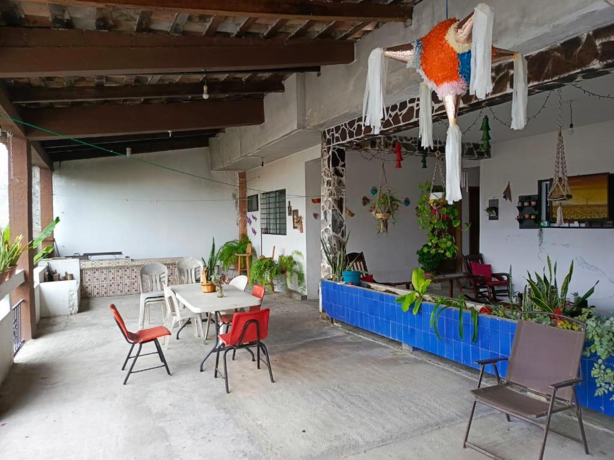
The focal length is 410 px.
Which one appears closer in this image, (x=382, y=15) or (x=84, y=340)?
(x=382, y=15)

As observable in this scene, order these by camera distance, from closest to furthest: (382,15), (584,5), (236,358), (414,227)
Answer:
(584,5) < (382,15) < (236,358) < (414,227)

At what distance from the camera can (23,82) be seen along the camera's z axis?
488 cm

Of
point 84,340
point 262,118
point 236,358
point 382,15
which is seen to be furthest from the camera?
point 262,118

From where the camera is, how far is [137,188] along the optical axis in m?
10.1

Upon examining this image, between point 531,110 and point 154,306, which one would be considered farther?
point 154,306

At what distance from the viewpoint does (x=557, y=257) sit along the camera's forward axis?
20.5 feet

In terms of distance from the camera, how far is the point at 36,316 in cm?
647

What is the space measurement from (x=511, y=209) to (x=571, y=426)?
4728mm

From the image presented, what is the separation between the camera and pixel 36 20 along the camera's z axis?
3781 mm

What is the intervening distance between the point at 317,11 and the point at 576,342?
3266 mm

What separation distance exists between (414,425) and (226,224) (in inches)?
344

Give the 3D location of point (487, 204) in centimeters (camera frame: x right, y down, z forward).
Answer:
(330, -47, 754)

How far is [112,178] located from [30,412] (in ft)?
24.4

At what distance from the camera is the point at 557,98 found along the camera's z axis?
4605 millimetres

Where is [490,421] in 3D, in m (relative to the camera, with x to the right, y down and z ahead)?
(1.36, 1.43, 3.07)

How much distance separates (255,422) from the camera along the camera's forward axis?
3137 mm

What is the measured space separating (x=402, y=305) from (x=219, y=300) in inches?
79.5

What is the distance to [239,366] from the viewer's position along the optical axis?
14.3ft

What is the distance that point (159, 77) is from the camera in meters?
5.50

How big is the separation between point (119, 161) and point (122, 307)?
4025 millimetres

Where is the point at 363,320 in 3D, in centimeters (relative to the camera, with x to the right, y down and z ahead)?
(71, 115, 525)
